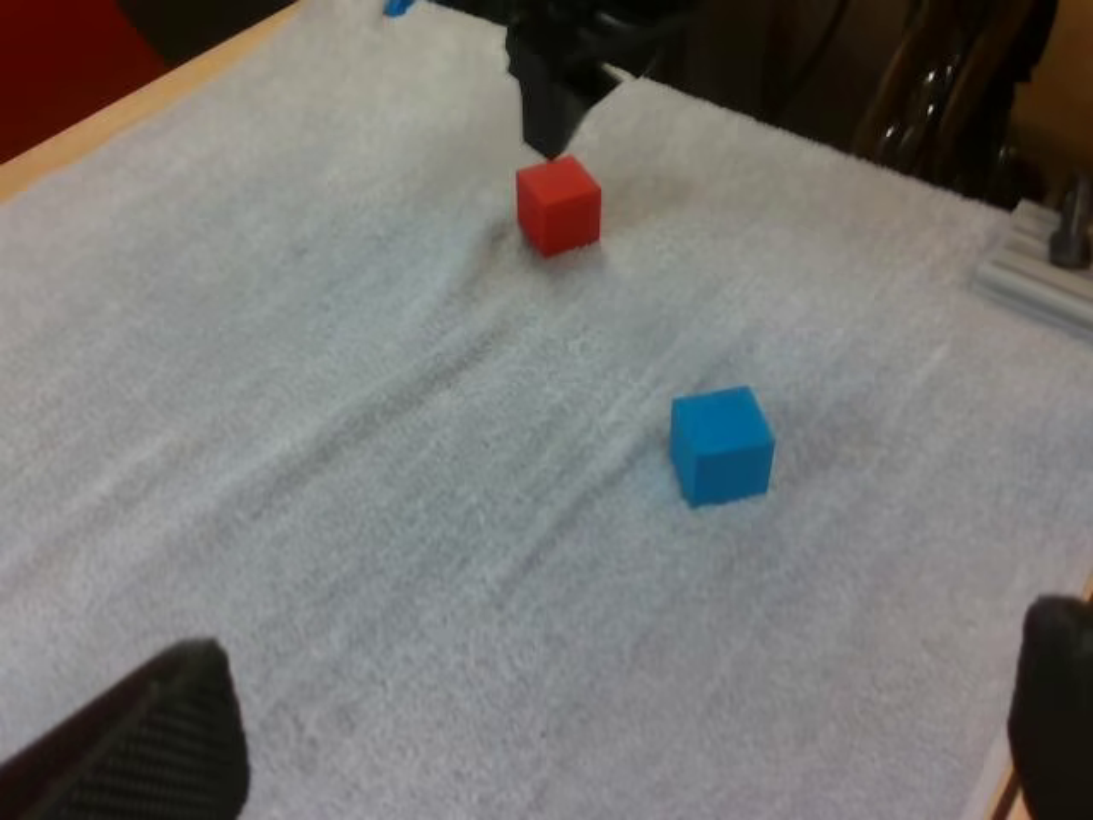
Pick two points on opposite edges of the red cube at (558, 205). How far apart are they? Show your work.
Actual size ~ 5.2 cm
Endpoints: (520, 217), (600, 194)
Apparent size = sqrt((600 - 520)**2 + (217 - 194)**2) = 83 px
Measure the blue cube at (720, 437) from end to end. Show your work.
Actual size ~ 5.3 cm
Endpoints: (713, 393), (731, 499)
Apparent size = sqrt((731 - 713)**2 + (499 - 393)**2) = 108 px
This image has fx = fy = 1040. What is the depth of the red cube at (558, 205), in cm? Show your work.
Depth = focal length * actual size / apparent size = 1040 * 5.2 / 83 = 65.2 cm
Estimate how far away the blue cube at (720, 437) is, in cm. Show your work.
Depth = focal length * actual size / apparent size = 1040 * 5.3 / 108 = 51.0 cm
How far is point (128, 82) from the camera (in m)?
1.085
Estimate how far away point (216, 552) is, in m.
0.488
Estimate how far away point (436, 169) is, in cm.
69.5
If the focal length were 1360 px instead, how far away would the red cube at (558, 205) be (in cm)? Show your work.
Depth = focal length * actual size / apparent size = 1360 * 5.2 / 83 = 85.2 cm
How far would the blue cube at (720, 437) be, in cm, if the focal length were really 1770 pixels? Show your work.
Depth = focal length * actual size / apparent size = 1770 * 5.3 / 108 = 86.9 cm
